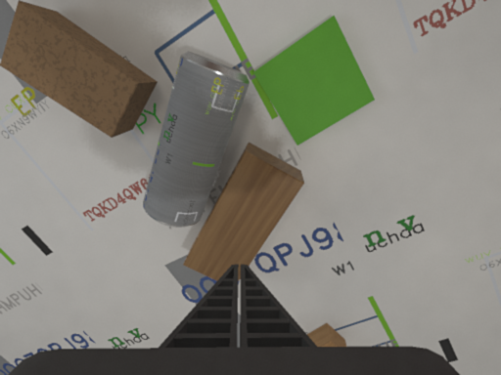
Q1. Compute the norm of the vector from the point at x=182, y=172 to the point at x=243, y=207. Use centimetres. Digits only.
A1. 6.1

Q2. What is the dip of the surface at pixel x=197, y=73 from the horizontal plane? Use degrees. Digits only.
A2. 14

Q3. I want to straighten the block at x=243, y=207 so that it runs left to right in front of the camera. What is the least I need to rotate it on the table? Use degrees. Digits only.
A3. 62

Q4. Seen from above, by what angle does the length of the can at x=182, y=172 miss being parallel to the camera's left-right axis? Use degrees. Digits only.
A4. 69

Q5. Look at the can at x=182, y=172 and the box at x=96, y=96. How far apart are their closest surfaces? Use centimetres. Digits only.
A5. 2.2

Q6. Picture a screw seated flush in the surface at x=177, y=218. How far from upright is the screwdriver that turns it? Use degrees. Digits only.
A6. 23

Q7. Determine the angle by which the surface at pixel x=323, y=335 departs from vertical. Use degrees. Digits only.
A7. 0

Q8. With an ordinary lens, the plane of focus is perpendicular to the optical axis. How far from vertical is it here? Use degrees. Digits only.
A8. 68

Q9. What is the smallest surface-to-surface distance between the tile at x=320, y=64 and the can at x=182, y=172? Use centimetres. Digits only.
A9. 0.9

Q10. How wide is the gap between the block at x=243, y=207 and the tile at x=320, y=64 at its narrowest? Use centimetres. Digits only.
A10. 1.9

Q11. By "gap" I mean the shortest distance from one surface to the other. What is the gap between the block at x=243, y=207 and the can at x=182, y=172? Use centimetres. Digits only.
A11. 0.6

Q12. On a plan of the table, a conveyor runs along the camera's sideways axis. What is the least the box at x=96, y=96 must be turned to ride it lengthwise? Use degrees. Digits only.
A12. 35

